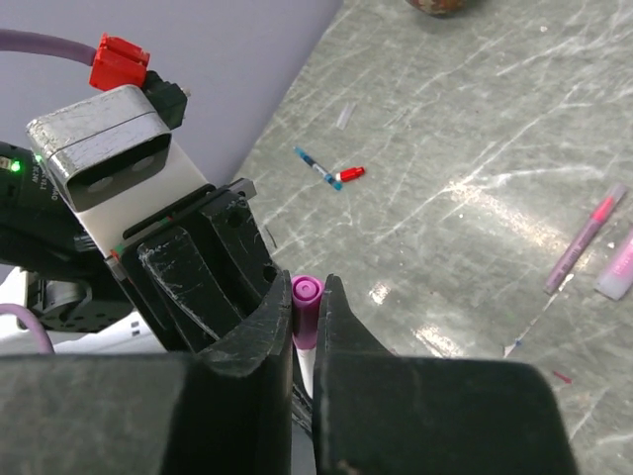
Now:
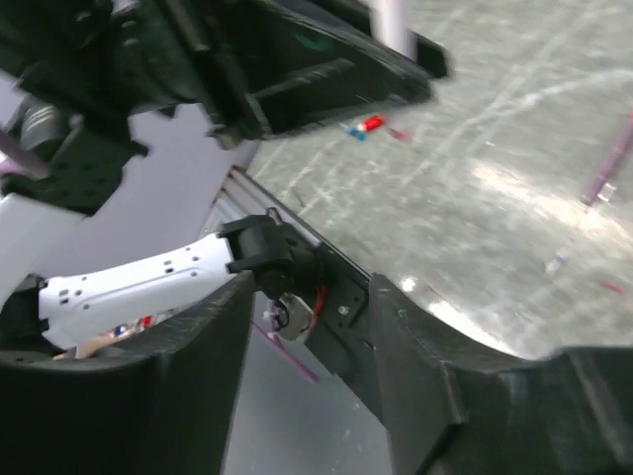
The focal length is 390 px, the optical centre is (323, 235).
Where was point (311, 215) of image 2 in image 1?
[283, 257]
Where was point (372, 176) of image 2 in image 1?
[346, 228]
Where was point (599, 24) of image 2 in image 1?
[571, 117]
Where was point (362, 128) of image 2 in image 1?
[339, 177]
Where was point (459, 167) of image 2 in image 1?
[431, 235]
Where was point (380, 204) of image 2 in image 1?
[352, 258]
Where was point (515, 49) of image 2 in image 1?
[493, 125]
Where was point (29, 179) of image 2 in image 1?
moved
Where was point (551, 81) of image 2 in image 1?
[523, 164]
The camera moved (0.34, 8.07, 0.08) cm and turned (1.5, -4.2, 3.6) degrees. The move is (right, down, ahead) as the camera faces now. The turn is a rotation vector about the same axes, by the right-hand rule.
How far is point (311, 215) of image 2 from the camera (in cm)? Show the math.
Same point in image 1: (283, 257)
Lens distortion: small
Corrected for the turn = (283, 257) rotated by (-1.5, 4.2, -3.6) degrees = (313, 269)
Disparity in y = 269 - 215 = 54 px
Pixels from centre = 269 - 235 = 34 px
Depth = (focal length × move down - pixels from centre × move ahead) / disparity = (390 × 8.07 - 34 × 0.08) / 54 = (3147.3 - 2.72) / 54 = 3144.58 / 54 = 58.2 cm
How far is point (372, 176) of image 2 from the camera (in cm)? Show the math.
Same point in image 1: (346, 228)
Lens distortion: small
Corrected for the turn = (346, 228) rotated by (-1.5, 4.2, -3.6) degrees = (375, 236)
Disparity in y = 236 - 176 = 60 px
Pixels from centre = 236 - 235 = 1 px
Depth = (focal length × move down - pixels from centre × move ahead) / disparity = (390 × 8.07 - 1 × 0.08) / 60 = (3147.3 - 0.08) / 60 = 3147.22 / 60 = 52.5 cm
